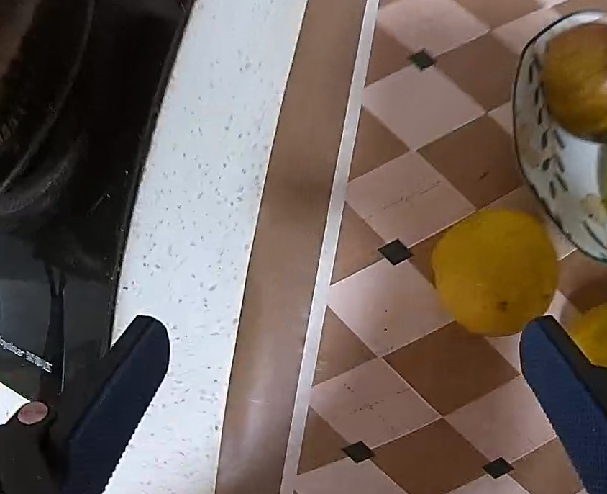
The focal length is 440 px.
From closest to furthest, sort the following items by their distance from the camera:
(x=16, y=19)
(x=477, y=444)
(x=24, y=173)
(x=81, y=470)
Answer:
(x=81, y=470), (x=16, y=19), (x=477, y=444), (x=24, y=173)

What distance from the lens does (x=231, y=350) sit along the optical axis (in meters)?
0.26

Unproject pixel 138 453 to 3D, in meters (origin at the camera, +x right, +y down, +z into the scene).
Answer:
(-0.116, 0.146, 0.270)

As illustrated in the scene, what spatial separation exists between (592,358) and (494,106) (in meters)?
0.16

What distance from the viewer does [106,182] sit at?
11.15 inches

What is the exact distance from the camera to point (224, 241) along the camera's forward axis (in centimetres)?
26.8

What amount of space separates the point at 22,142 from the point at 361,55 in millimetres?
226

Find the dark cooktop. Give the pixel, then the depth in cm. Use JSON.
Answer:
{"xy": [101, 162], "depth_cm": 28.6}

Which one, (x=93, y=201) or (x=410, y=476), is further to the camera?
(x=93, y=201)

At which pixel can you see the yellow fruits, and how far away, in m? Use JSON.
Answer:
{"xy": [493, 270], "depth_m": 0.179}

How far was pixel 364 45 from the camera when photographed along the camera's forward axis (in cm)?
25.8

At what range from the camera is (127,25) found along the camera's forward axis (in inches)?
11.62

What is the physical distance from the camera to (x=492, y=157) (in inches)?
9.34

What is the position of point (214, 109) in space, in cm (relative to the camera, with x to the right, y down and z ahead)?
(-6.0, -8.9, 27.6)

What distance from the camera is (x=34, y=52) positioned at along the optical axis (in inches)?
7.91

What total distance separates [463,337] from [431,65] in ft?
0.54

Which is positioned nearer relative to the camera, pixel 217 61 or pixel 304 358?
pixel 304 358

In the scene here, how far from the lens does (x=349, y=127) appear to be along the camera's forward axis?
0.26 meters

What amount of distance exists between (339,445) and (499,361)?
4.12 inches
